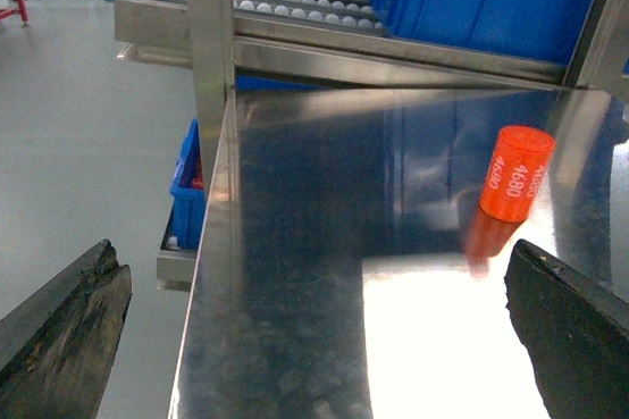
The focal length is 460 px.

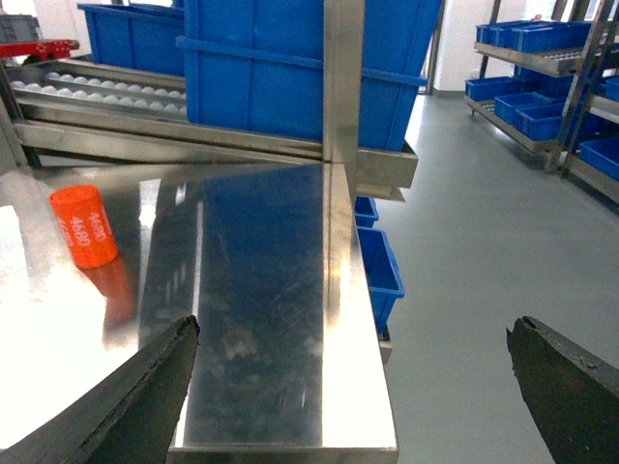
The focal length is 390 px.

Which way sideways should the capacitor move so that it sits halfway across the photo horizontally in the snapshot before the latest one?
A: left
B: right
A: left
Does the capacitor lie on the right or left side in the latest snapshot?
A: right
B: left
B: left
